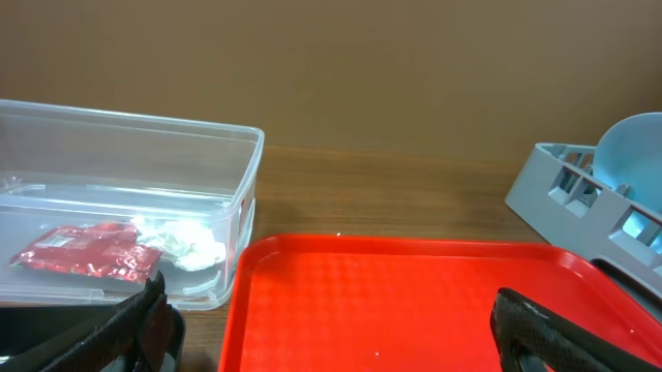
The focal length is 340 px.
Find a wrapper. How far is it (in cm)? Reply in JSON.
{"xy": [88, 251], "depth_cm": 28.7}
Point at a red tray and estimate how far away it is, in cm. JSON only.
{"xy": [414, 301], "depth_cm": 32.7}
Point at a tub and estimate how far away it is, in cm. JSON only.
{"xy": [136, 119], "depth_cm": 37.7}
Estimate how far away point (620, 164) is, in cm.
40.0
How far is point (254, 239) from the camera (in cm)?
38.1
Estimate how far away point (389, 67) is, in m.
0.566
